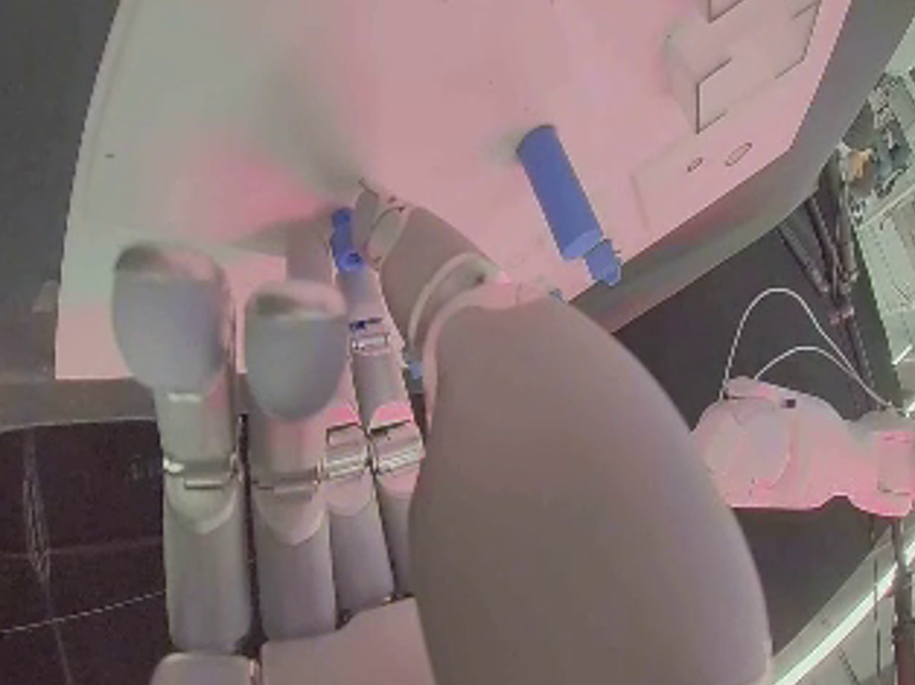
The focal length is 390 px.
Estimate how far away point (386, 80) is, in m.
0.103
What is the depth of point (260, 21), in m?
0.072
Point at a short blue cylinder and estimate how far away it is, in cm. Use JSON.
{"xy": [552, 179], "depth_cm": 13.0}
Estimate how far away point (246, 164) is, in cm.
10.3
